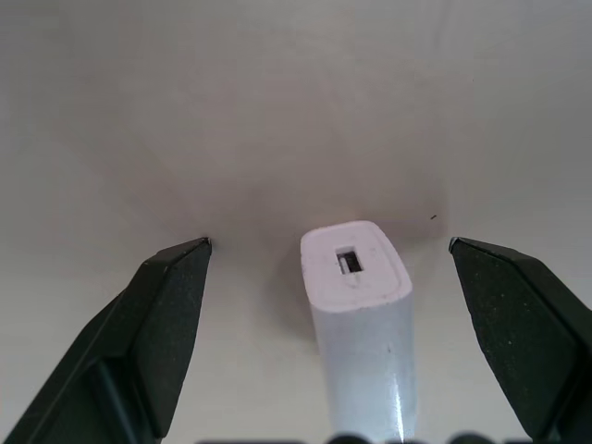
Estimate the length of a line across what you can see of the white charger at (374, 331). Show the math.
Physical size ≈ 2.2 cm
Opposite edges: (318, 342), (413, 324)
Size in the image = √((413 − 318)² + (342 − 324)²) = 97 px
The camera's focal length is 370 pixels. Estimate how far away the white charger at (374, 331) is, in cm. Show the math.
Depth = focal length × physical size ÷ size in the image = 370 × 2.2 ÷ 97 = 8.4 cm
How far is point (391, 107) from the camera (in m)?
0.086
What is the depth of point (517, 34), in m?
0.080
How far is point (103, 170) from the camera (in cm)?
8.9
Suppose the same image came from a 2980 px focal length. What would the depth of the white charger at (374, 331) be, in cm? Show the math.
Depth = focal length × physical size ÷ size in the image = 2980 × 2.2 ÷ 97 = 67.6 cm
